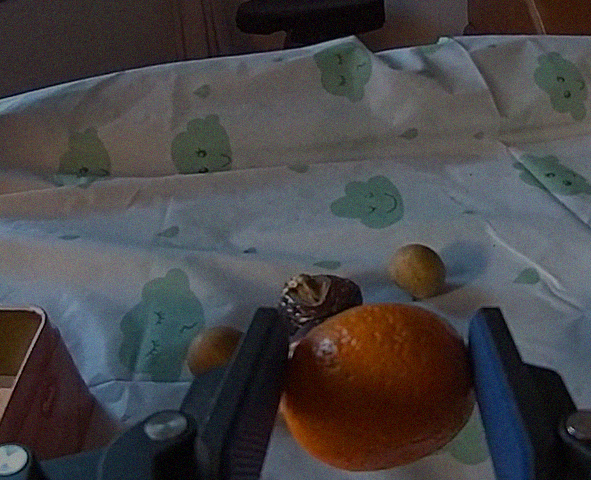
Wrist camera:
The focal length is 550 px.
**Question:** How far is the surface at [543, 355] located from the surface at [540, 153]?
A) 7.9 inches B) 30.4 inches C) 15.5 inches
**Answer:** A

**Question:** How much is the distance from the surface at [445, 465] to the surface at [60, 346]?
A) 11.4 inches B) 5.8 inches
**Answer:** B

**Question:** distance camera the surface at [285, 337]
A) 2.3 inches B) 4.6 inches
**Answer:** B

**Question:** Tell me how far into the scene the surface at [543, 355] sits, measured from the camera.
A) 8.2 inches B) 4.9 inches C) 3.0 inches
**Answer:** A

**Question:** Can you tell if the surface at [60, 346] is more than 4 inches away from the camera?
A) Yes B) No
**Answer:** A

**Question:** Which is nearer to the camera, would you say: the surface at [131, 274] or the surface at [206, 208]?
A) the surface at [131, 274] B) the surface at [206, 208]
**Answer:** A

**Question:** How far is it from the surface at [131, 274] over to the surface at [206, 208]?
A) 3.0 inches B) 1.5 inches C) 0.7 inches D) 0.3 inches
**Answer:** A

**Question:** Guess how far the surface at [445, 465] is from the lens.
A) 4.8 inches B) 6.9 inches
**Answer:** B

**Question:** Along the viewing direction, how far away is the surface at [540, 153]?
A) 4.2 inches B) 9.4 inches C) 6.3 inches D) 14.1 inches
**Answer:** D

